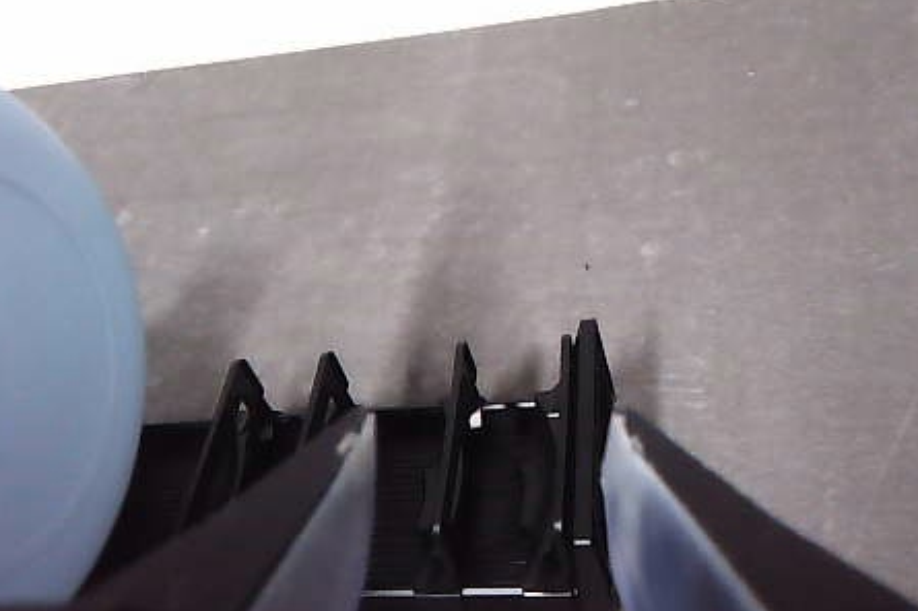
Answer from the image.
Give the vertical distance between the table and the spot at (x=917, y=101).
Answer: Its height is 0.0 inches.
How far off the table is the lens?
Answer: The camera is at 16.8 inches.
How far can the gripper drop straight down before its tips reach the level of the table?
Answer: I'd estimate 12.4 inches.
